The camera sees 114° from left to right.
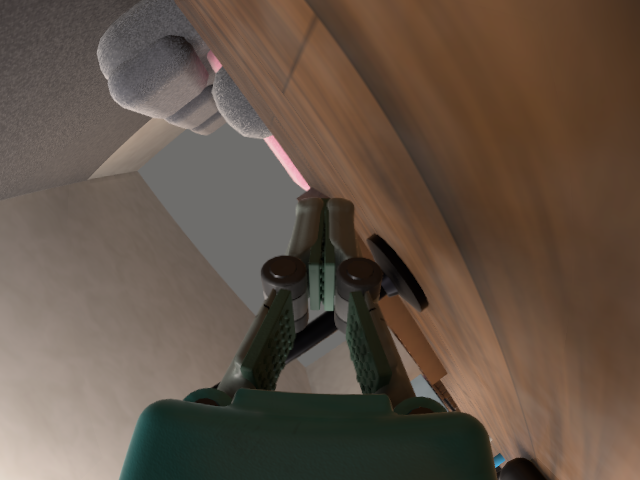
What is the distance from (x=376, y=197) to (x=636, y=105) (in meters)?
0.16

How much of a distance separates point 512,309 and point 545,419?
92 millimetres

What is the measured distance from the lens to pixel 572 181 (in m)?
0.04

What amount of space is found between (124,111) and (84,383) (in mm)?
2486

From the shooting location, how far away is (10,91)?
3.332 feet

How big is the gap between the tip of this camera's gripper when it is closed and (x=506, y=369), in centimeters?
12.5

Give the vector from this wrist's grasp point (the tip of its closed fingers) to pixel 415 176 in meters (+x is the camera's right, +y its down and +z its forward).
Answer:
(0.032, -0.022, -0.025)

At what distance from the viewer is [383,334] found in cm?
8.2

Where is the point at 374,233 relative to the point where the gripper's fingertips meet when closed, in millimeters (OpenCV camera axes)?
(44, -5, 135)

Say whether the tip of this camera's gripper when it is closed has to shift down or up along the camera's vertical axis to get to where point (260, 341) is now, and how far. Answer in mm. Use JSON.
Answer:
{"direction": "down", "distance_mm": 27}

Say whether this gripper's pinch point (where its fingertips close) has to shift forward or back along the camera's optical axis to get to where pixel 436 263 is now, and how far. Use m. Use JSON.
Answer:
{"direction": "forward", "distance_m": 0.022}

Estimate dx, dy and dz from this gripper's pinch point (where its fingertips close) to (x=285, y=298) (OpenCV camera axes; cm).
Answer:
(-1.2, 1.8, -4.3)

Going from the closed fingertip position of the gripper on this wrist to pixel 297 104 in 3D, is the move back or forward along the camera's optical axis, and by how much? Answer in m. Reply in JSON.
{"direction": "forward", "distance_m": 0.066}

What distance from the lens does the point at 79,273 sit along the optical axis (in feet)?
8.60

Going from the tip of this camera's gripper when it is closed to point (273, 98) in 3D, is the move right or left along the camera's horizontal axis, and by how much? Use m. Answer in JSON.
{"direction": "left", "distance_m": 0.044}

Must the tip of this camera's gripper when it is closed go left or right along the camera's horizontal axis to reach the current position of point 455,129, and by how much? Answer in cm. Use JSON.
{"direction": "right", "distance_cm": 3.0}

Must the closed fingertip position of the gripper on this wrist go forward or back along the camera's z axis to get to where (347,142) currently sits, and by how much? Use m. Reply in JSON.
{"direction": "forward", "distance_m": 0.025}

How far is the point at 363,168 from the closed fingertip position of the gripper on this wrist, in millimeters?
54

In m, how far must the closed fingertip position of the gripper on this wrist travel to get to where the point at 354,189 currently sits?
0.10

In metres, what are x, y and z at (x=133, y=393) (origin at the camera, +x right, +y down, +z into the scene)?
(-1.679, 1.382, 2.333)
